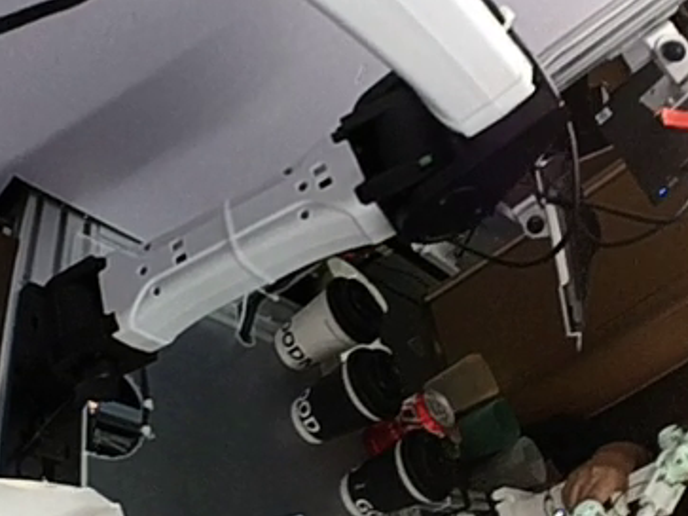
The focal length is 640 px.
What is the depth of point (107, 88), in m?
0.55
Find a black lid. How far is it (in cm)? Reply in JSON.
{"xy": [357, 310], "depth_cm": 75.8}
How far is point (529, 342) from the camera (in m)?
2.72
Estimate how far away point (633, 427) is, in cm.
288.4
